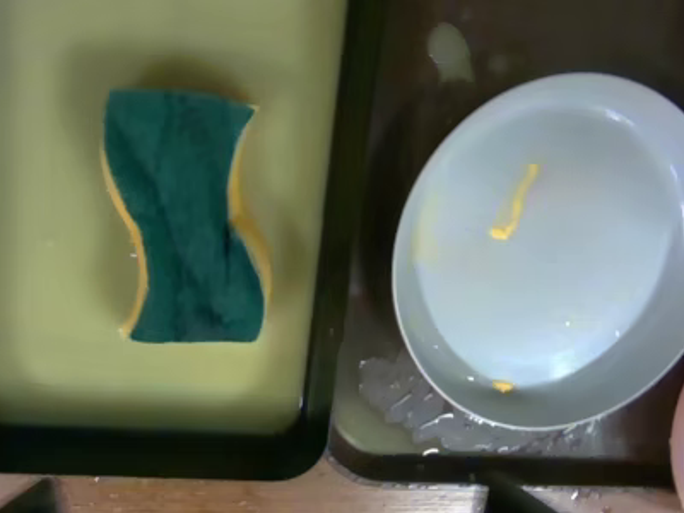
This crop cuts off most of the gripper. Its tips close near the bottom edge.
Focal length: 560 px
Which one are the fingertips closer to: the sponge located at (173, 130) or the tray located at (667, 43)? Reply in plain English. The sponge is nearest.
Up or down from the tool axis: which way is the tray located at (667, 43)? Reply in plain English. It's up in the gripper's frame.
